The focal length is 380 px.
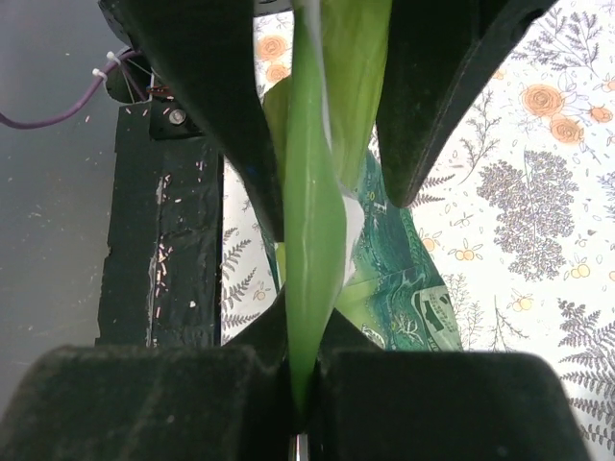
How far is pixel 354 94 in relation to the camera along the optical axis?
97 mm

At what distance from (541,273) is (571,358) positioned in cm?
7.2

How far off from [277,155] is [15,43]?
0.611 meters

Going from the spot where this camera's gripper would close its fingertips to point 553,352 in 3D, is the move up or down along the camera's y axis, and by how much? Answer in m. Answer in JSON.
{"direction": "down", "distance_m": 0.078}

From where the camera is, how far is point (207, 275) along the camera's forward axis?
1.212 ft

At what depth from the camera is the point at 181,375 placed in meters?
0.033

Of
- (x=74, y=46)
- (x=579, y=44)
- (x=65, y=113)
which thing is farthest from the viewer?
(x=74, y=46)

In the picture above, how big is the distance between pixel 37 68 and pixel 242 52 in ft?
1.874

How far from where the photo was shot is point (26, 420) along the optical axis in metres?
0.030

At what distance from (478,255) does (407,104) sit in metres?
0.261

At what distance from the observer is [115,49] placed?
1.581 feet

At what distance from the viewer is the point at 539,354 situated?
1.010 ft

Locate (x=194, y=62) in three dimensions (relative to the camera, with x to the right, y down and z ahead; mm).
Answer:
(-21, -32, 70)

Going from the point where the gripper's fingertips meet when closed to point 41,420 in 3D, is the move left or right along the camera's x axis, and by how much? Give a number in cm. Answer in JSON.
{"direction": "left", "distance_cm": 2.0}

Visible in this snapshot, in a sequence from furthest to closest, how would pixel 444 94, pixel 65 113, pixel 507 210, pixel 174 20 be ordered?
1. pixel 65 113
2. pixel 507 210
3. pixel 444 94
4. pixel 174 20

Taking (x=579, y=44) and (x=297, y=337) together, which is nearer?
(x=297, y=337)

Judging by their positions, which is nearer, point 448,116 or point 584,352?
point 448,116

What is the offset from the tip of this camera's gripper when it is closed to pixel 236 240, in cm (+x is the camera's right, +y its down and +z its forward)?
(-6.9, -1.3, 22.4)

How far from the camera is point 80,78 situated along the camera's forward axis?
1.555 feet

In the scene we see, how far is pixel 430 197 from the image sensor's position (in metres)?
0.364

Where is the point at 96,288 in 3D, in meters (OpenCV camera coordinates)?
(-0.212, 0.054, 0.377)

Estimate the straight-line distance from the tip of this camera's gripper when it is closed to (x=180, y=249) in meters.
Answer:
0.265

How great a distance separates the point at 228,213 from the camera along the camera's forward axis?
38.4 centimetres

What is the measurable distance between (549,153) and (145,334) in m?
0.426

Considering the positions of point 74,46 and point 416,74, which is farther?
point 74,46

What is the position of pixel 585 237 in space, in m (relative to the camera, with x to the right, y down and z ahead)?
(0.249, 0.003, 0.334)

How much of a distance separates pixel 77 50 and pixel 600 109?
61.7 cm
